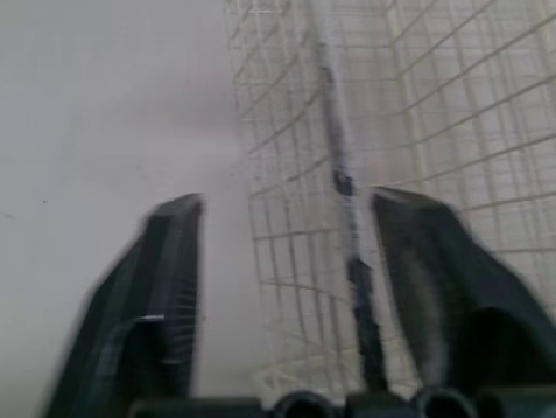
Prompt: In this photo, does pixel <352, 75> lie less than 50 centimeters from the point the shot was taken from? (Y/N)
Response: Y

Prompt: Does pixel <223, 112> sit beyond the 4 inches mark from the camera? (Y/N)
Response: Y

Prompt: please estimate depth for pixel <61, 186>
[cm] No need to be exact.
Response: Roughly 15 centimeters

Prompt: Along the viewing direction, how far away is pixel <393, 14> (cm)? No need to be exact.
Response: Roughly 20 centimeters

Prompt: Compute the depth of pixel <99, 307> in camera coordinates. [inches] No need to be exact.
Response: Roughly 3 inches

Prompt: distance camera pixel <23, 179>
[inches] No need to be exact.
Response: Roughly 6 inches

